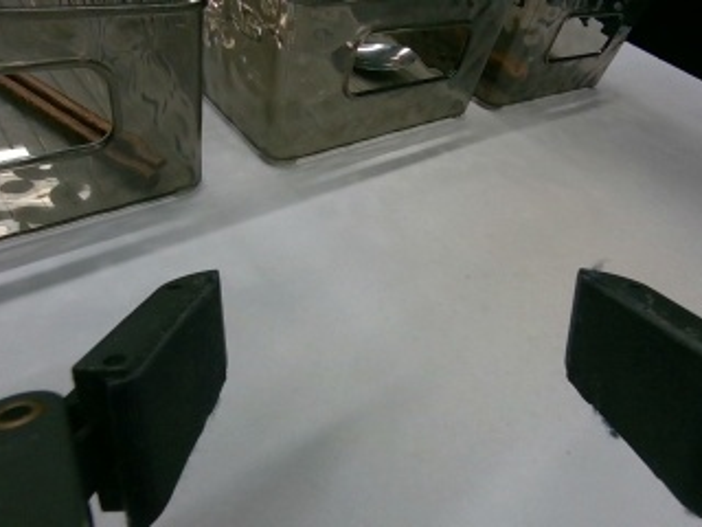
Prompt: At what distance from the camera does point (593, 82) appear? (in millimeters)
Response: Around 386 millimeters.

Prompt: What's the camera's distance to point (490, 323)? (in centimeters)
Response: Around 18.8 centimeters.

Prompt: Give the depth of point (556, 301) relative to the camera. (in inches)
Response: Around 8.1 inches.

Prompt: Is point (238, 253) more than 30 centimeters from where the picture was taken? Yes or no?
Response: No.

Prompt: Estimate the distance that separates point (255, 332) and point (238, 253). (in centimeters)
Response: Around 3.8 centimeters.

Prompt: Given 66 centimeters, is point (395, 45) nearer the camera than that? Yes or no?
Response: Yes.

